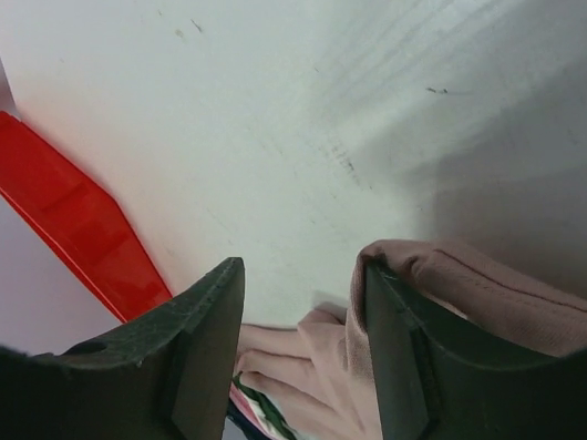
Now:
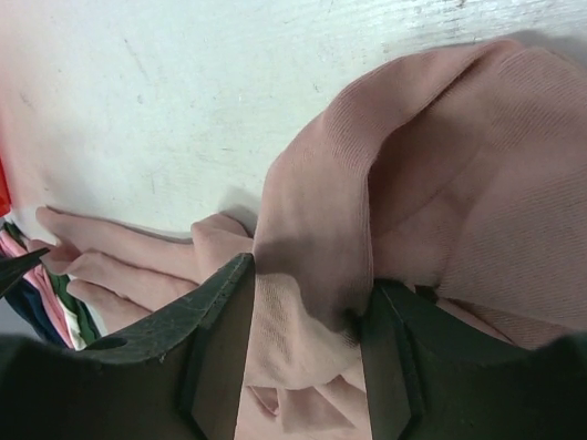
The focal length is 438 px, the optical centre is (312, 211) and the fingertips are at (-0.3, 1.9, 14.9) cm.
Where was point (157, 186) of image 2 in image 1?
[269, 294]
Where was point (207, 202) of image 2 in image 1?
[304, 301]
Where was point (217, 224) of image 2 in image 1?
[314, 319]
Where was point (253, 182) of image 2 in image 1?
[335, 285]
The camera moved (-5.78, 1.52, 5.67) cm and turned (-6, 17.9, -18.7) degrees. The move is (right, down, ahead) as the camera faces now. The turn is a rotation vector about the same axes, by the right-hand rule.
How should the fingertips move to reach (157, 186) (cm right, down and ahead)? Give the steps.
Match in image 1: (269, 294)
Lens distortion: small
Corrected for the turn = (269, 294) rotated by (6, -17.9, 18.7) degrees = (106, 210)
Parallax in x = 106 - 157 = -51 px
Pixels from centre = 106 - 312 = -206 px
Depth = (focal length × move right - pixels from centre × move ahead) / parallax = (438 × (-5.78) - (-206) × 5.67) / (-51) = (-2531.64 - (-1168.02)) / (-51) = -1363.62 / (-51) = 26.7 cm
Right of the camera = (x - centre x) × depth / focal length = (157 - 312) × 26.7 / 438 = -9.4 cm
Down from the camera = (y - centre y) × depth / focal length = (186 - 211) × 26.7 / 438 = -1.5 cm
Offset = (right, down, depth) - fingertips = (-9.4, -1.5, 26.7) - (-0.3, 1.9, 14.9) = (-9.1, -3.4, 11.8) cm
Would the fingertips close on that exact spot? no
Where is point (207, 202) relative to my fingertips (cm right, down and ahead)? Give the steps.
Match in image 1: (304, 301)
Lens distortion: small
Corrected for the turn = (304, 301) rotated by (6, -17.9, 18.7) degrees = (142, 228)
Parallax in x = 142 - 207 = -65 px
Pixels from centre = 142 - 312 = -170 px
Depth = (focal length × move right - pixels from centre × move ahead) / parallax = (438 × (-5.78) - (-170) × 5.67) / (-65) = (-2531.64 - (-963.9)) / (-65) = -1567.74 / (-65) = 24.1 cm
Right of the camera = (x - centre x) × depth / focal length = (207 - 312) × 24.1 / 438 = -5.8 cm
Down from the camera = (y - centre y) × depth / focal length = (202 - 211) × 24.1 / 438 = -0.5 cm
Offset = (right, down, depth) - fingertips = (-5.8, -0.5, 24.1) - (-0.3, 1.9, 14.9) = (-5.5, -2.4, 9.2) cm
Would the fingertips close on that exact spot? no
